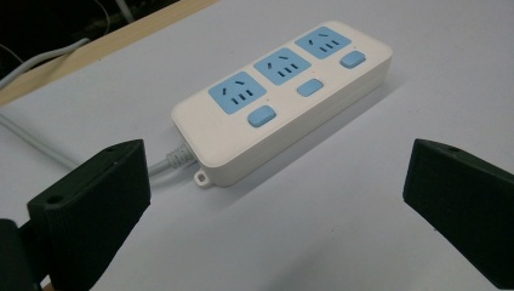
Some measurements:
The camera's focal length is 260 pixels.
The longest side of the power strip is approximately sixteen centimetres.
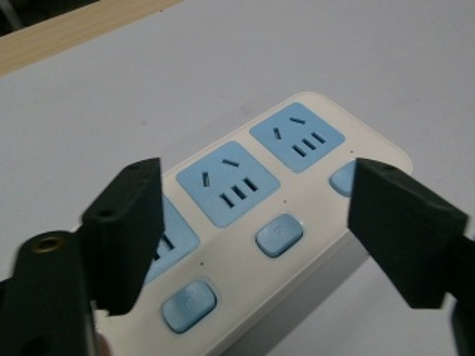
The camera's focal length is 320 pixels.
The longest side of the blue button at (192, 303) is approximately two centimetres.
